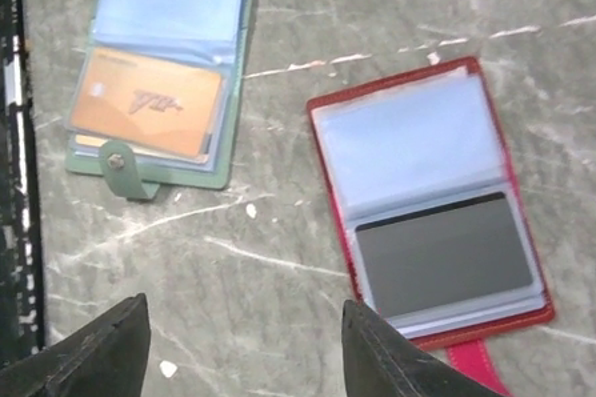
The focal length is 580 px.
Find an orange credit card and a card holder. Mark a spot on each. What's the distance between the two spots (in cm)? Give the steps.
Orange credit card: at (146, 97), depth ≈ 35.6 cm
Card holder: at (435, 240), depth ≈ 31.9 cm
Offset in the image plane ≈ 18.9 cm
Depth offset = 35.6 − 31.9 = 3.7 cm
Distance = √(offset in the image plane² + depth offset²) = √(18.9² + 3.7²) = 19.3 cm
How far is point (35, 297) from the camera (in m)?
0.361
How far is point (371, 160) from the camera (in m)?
0.329
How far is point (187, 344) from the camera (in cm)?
34.6
